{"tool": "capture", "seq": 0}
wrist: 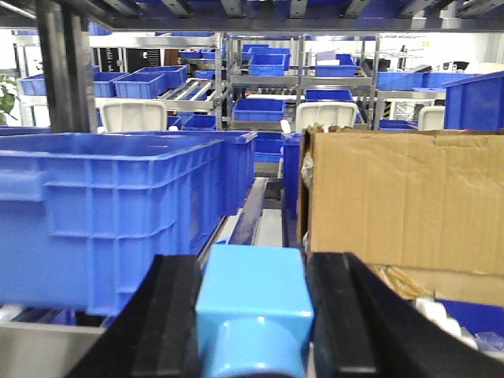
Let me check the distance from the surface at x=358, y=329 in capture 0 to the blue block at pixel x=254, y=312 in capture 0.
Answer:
2 centimeters
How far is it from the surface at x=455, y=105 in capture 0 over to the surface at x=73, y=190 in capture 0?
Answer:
91 centimeters
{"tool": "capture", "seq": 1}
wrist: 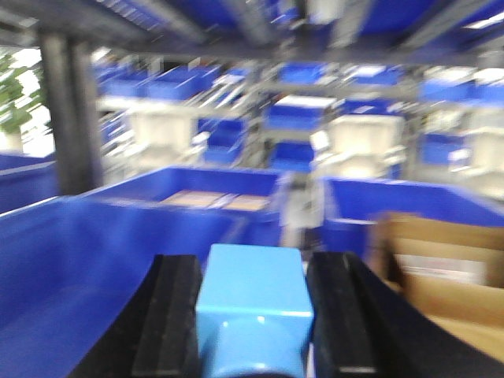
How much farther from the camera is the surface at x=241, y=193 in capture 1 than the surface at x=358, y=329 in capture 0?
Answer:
92 centimeters
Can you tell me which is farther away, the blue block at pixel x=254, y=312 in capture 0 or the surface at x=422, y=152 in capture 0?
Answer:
the surface at x=422, y=152 in capture 0
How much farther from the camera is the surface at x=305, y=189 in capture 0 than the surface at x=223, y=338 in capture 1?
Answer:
38 centimeters
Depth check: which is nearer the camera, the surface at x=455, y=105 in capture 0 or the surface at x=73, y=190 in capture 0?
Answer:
the surface at x=73, y=190 in capture 0
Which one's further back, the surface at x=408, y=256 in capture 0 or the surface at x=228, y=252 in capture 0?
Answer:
the surface at x=408, y=256 in capture 0
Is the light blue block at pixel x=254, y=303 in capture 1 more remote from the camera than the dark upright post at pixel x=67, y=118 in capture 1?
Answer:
no
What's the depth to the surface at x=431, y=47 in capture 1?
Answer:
85 centimeters
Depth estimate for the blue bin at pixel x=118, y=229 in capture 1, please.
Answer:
63 centimeters
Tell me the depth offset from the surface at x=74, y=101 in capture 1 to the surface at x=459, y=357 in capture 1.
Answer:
-74 centimeters
